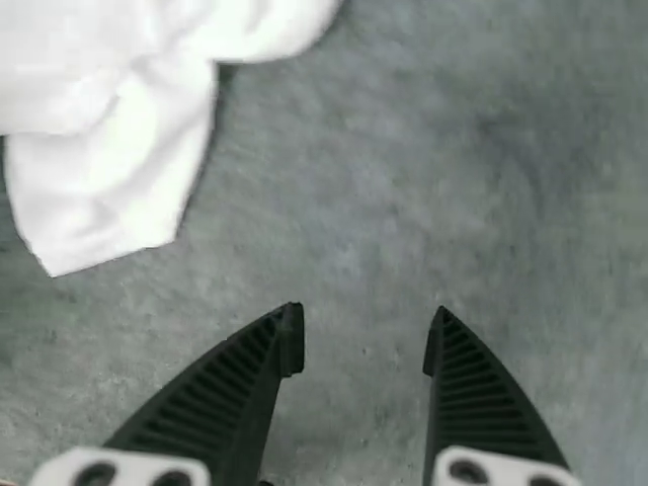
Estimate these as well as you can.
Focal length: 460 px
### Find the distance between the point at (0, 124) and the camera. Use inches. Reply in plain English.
Roughly 9 in.

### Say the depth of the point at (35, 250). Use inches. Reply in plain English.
Its depth is about 9 in.

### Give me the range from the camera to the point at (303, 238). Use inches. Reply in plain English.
About 10 in.

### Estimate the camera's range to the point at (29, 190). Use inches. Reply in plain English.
9 in.

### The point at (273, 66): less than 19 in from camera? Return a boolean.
true

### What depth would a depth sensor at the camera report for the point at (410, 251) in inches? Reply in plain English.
About 10 in.

